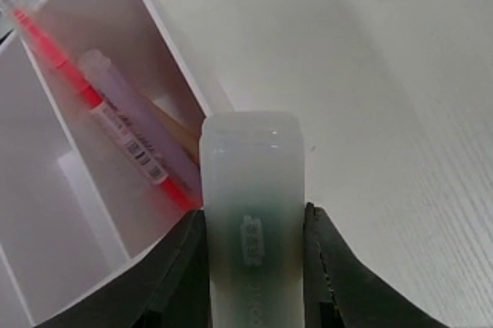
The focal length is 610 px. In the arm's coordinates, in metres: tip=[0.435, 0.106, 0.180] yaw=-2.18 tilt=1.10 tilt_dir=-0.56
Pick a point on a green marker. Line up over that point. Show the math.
Green marker: at (251, 149)
Going straight down, the gripper lands at: (259, 225)
Gap right in the picture ≈ 0.001 m
Gap up in the picture ≈ 0.015 m
Picture right, in the arm's axes = (cos(yaw), sin(yaw)) = (cos(-2.18), sin(-2.18)) = (-0.572, -0.820)
Picture up, in the arm's axes = (-sin(yaw), cos(yaw)) = (0.820, -0.572)
Move = gap right · picture right + gap up · picture up = 0.001 · (-0.572, -0.820) + 0.015 · (0.820, -0.572) = (0.012, -0.009) m
New position = tip + move = (0.435, 0.106) + (0.012, -0.009) = (0.447, 0.097) m
Length of the move = √(0.012² + (-0.009)²) = 0.015 m
Lined up already (within 0.02 m)? 0.015 < 0.02, so yes
